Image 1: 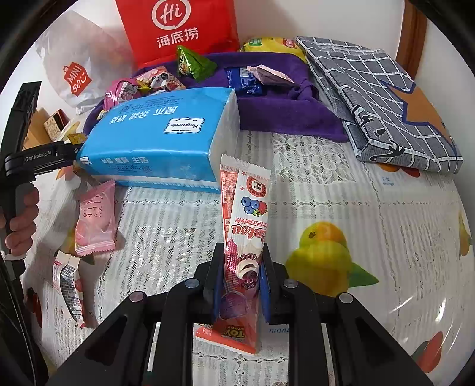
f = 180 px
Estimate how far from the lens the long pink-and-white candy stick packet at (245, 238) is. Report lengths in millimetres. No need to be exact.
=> 101 millimeters
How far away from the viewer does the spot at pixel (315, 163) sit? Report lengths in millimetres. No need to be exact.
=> 162 millimeters
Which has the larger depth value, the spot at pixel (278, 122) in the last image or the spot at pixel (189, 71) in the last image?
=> The spot at pixel (189, 71) in the last image
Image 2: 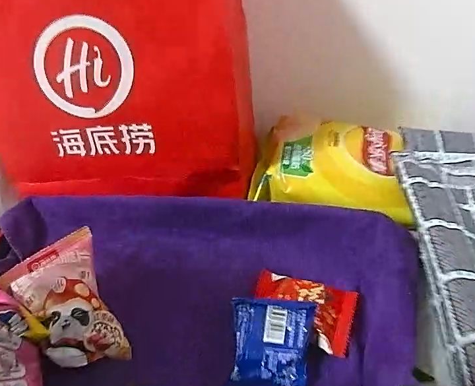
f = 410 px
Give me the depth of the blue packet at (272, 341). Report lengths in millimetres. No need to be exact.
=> 229 millimeters
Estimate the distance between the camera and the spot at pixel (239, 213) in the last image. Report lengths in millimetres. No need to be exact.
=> 321 millimeters
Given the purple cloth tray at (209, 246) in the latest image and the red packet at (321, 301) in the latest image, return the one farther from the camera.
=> The purple cloth tray
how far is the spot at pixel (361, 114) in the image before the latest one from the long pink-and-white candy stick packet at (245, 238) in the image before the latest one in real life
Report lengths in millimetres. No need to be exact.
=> 164 millimeters
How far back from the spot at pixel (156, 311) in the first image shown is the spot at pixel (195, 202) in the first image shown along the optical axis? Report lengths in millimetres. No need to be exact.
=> 89 millimeters
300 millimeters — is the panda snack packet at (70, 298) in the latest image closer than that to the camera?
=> Yes
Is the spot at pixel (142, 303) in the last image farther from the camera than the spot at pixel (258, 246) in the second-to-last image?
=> Yes
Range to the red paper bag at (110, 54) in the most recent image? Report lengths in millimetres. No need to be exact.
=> 265 millimeters
